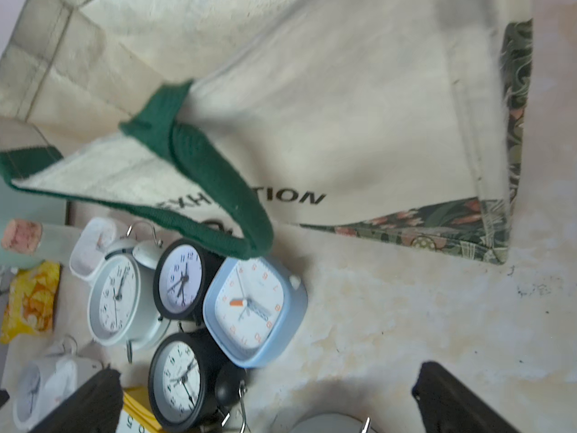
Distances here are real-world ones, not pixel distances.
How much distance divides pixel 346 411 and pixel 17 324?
598 mm

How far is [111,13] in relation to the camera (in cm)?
25.0

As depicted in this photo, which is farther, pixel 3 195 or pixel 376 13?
pixel 3 195

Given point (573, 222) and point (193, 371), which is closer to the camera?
point (573, 222)

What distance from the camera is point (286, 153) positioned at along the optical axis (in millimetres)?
129

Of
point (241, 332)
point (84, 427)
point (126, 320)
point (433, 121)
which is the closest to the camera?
point (84, 427)

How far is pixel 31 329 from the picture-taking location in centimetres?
52.0

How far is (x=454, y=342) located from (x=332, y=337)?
0.315 feet

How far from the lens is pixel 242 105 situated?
0.099 m

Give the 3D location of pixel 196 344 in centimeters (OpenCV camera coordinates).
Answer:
(-9.3, 11.8, 30.2)

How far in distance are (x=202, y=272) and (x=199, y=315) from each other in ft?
0.140

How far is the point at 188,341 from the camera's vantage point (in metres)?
0.307

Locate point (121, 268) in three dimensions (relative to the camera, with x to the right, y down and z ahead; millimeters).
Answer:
(-229, 66, 405)

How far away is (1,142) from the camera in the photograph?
0.208 metres

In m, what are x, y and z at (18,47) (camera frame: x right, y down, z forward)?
(-0.220, -0.128, 0.232)

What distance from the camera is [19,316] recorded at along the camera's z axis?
52.4 centimetres

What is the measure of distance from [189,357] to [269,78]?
0.976ft

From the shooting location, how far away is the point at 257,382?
308 mm

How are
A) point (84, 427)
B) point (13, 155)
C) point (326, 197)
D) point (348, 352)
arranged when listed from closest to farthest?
1. point (84, 427)
2. point (326, 197)
3. point (13, 155)
4. point (348, 352)

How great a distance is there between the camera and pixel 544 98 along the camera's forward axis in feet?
0.829

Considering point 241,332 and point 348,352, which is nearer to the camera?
point 348,352

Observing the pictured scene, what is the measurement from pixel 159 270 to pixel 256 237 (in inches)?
10.22

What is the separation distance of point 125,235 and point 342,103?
1.466 feet
